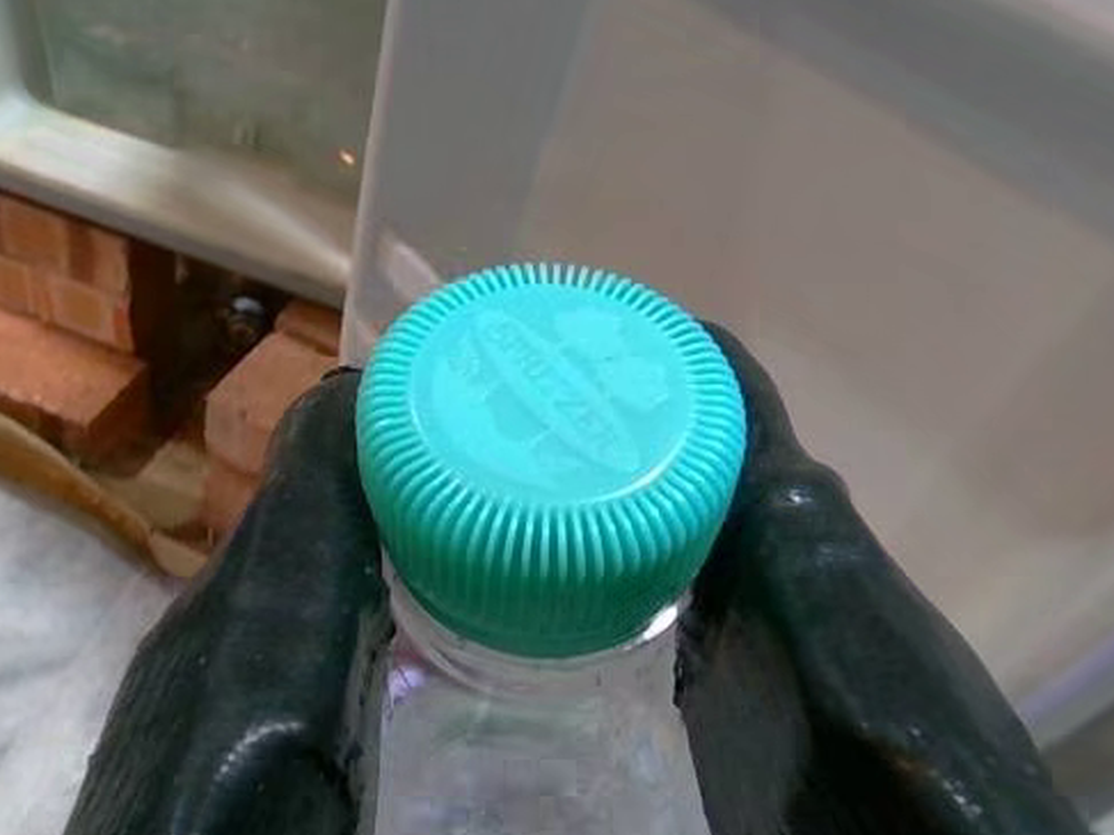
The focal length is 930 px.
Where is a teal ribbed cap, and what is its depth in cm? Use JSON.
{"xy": [550, 417], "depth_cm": 7.2}
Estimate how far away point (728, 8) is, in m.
0.320
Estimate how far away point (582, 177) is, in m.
0.410
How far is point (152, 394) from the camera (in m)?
0.856
